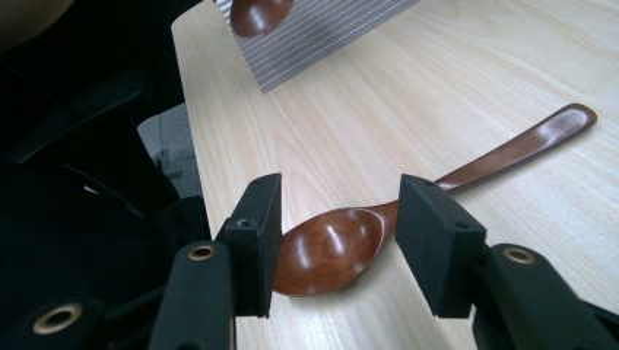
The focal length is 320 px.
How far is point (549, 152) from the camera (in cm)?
16.0
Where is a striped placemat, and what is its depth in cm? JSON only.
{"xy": [326, 24], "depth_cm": 30.8}
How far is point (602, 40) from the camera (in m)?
0.18
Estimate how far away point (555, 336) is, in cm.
4.6
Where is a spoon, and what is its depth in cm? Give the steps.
Location: (256, 15)
Opposite edges: (231, 18), (285, 18)
Apparent size = 285 − 231 = 54 px
Real size ≈ 3.9 cm
Depth = focal length × real size / apparent size = 320 × 3.9 / 54 = 23.1 cm
